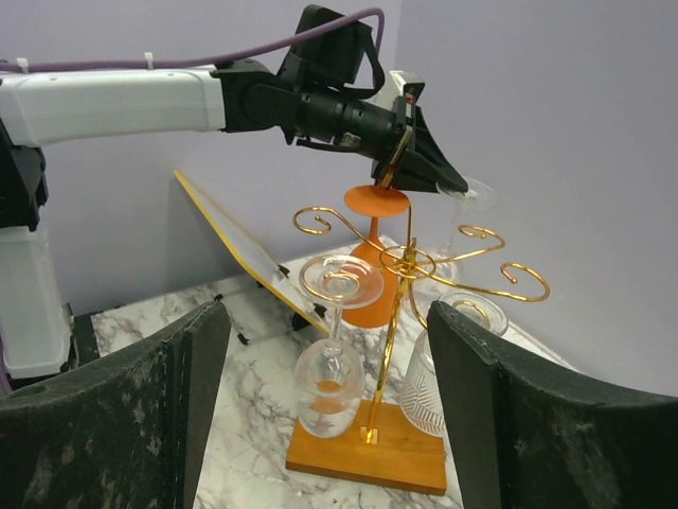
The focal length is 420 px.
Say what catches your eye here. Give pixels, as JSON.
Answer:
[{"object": "clear glass", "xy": [329, 375]}, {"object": "patterned glass", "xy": [424, 390]}, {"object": "orange glass", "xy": [370, 310]}]

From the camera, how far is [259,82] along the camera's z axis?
393 mm

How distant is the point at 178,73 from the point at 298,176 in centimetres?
56.4

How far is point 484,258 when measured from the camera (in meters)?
0.87

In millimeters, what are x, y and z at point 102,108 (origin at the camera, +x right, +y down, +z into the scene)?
(-209, -129, 357)

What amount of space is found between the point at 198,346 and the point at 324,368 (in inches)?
11.22

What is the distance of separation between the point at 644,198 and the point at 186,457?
699 millimetres

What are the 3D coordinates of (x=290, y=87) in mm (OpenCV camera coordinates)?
(-51, -169, 411)

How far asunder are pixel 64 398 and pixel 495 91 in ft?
2.68

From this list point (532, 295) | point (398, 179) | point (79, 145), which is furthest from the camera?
point (532, 295)

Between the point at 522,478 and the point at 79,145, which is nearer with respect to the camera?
the point at 522,478

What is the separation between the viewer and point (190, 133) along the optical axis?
2.444 feet

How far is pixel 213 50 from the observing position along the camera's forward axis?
2.297 feet

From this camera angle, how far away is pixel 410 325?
0.82m

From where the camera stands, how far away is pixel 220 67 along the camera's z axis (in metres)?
0.39

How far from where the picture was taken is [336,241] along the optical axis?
109.5 centimetres

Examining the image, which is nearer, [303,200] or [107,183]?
[107,183]

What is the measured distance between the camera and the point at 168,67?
15.10 inches
